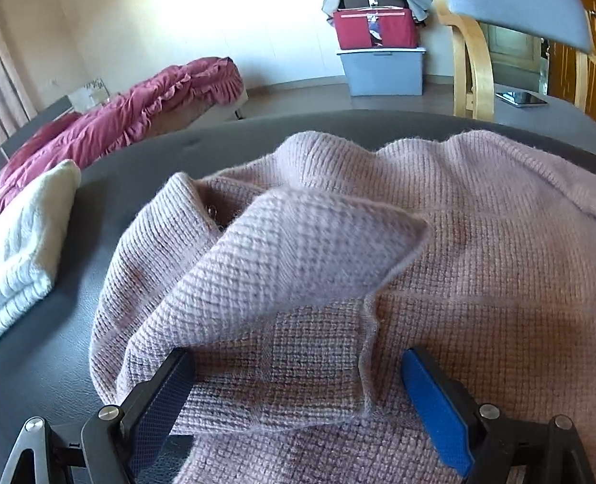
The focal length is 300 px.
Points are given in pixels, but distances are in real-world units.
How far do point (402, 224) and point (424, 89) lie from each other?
7.100ft

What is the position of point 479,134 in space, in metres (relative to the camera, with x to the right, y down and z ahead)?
(0.142, -0.089, 0.191)

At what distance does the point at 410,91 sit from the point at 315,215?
2066 mm

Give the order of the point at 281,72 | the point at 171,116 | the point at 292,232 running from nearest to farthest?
the point at 292,232 < the point at 171,116 < the point at 281,72

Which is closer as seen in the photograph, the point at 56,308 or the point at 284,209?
the point at 284,209

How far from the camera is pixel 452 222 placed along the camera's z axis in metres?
0.149

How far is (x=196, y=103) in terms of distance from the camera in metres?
1.314

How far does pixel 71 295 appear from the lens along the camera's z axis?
0.695 feet

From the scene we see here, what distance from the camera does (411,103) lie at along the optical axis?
63.92 inches

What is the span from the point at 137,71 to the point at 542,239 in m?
3.296

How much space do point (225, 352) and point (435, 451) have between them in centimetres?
9.0

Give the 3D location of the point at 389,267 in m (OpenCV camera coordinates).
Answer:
(0.030, 0.008, 0.095)

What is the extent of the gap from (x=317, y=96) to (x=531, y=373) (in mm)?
2281

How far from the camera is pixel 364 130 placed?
26.5 cm

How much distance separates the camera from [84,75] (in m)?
2.265

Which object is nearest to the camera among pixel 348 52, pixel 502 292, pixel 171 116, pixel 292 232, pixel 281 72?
pixel 292 232

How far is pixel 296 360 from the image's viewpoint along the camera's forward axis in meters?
0.108

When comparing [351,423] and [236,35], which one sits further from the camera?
[236,35]

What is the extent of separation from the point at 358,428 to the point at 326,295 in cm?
5.3

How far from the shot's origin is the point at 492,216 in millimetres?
146

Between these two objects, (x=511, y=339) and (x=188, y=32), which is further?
(x=188, y=32)

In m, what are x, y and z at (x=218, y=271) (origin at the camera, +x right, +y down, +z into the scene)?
(-0.026, 0.010, 0.095)

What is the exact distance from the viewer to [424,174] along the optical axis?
17.7 cm
